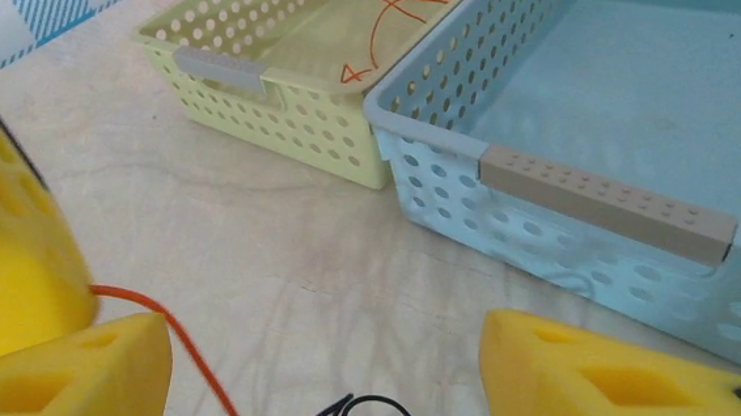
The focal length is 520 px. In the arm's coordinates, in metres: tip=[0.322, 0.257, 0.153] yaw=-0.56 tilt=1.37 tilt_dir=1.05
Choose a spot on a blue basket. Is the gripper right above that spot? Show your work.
Blue basket: pixel (559, 126)
Going straight down, the gripper lands: below the picture
Gap right in the picture: about 0.122 m
Gap up in the picture: about 0.203 m
Picture right, in the arm's axes = (cos(yaw), sin(yaw)) = (cos(-0.56), sin(-0.56)) = (0.847, -0.531)
Picture up, in the arm's axes = (-sin(yaw), cos(yaw)) = (0.531, 0.847)
Move = gap right * picture right + gap up * picture up = 0.122 * (0.847, -0.531) + 0.203 * (0.531, 0.847) = (0.211, 0.107) m
New position = tip + move = (0.322, 0.257) + (0.211, 0.107) = (0.533, 0.364) m
Length of the move = sqrt(0.211^2 + 0.107^2) = 0.237 m
Lined up (within 0.02 m)? 0.237 >= 0.02, so no
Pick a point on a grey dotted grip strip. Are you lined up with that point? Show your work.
Grey dotted grip strip: pixel (695, 233)
Going straight down, the gripper lands: below the picture
Gap right in the picture: about 0.103 m
Gap up in the picture: about 0.054 m
Picture right, in the arm's axes = (cos(yaw), sin(yaw)) = (cos(-0.56), sin(-0.56)) = (0.847, -0.531)
Picture up, in the arm's axes = (-sin(yaw), cos(yaw)) = (0.531, 0.847)
Move = gap right * picture right + gap up * picture up = 0.103 * (0.847, -0.531) + 0.054 * (0.531, 0.847) = (0.116, -0.009) m
New position = tip + move = (0.322, 0.257) + (0.116, -0.009) = (0.438, 0.248) m
Length of the move = sqrt(0.116^2 + (-0.009)^2) = 0.116 m
Lined up (within 0.02 m)? 0.116 >= 0.02, so no
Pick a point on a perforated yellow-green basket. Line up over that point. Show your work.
Perforated yellow-green basket: pixel (259, 15)
Going straight down, the gripper lands: below the picture
Gap right in the picture: about -0.074 m
Gap up in the picture: about 0.377 m
Picture right, in the arm's axes = (cos(yaw), sin(yaw)) = (cos(-0.56), sin(-0.56)) = (0.847, -0.531)
Picture up, in the arm's axes = (-sin(yaw), cos(yaw)) = (0.531, 0.847)
Move = gap right * picture right + gap up * picture up = -0.074 * (0.847, -0.531) + 0.377 * (0.531, 0.847) = (0.138, 0.359) m
New position = tip + move = (0.322, 0.257) + (0.138, 0.359) = (0.460, 0.616) m
Length of the move = sqrt(0.138^2 + 0.359^2) = 0.385 m
Lined up to begin with (within 0.02 m)? 0.385 >= 0.02, so no
